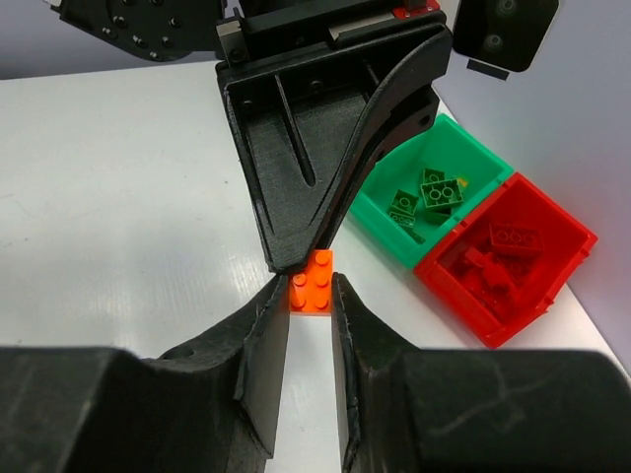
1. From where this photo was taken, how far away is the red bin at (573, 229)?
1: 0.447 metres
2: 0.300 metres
1: 0.447 metres
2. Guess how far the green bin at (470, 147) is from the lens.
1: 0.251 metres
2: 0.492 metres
2: 0.492 metres
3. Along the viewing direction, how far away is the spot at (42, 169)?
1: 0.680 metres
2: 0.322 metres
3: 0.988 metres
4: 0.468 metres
4: 0.468 metres
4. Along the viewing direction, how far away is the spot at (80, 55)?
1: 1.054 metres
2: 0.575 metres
2: 0.575 metres
